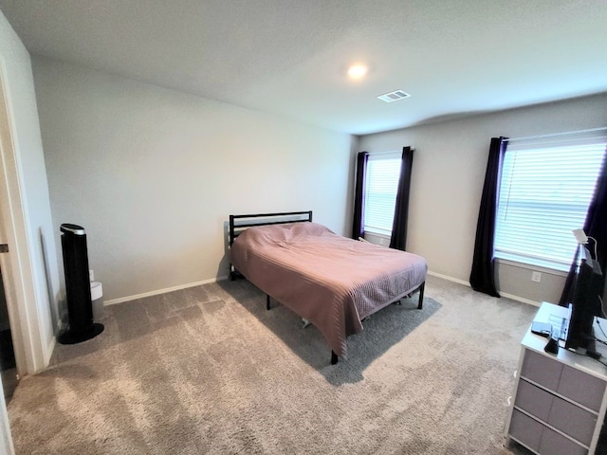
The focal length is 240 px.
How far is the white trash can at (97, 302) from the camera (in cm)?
233.0
